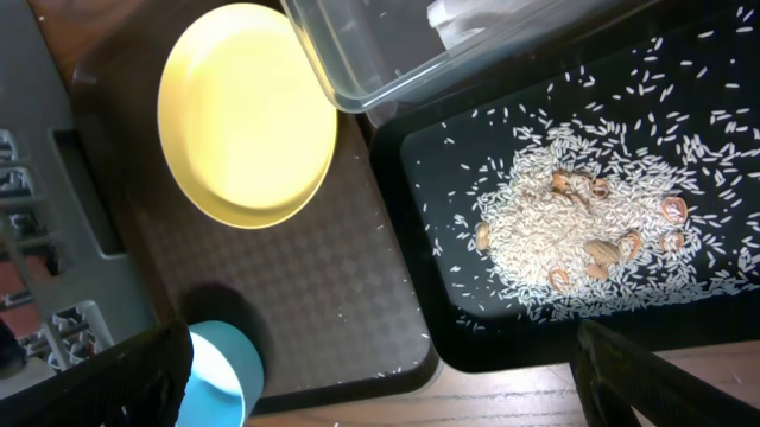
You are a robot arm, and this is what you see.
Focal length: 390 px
Query: Before approaching the plate near [251, 113], how far must I move horizontally and vertically to be lined up?
Result: 4.4 inches left, 0.4 inches up
Query: How far ahead of the fingertips, along the gripper's axis, is the plate near [251, 113]?
Result: 10.7 inches
Query: how far is the rice near [570, 225] in front of gripper along the direction its pointing
Result: 6.4 inches
Query: Tell me the sideways distance I'd have to cover to line up with the rice near [570, 225].
Result: 5.2 inches right
